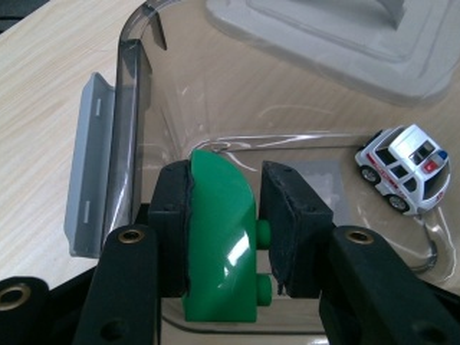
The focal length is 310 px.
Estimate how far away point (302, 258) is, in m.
0.079
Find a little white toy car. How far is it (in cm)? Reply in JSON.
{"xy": [401, 158], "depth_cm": 21.0}
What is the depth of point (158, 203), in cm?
8.2
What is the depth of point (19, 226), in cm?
24.4
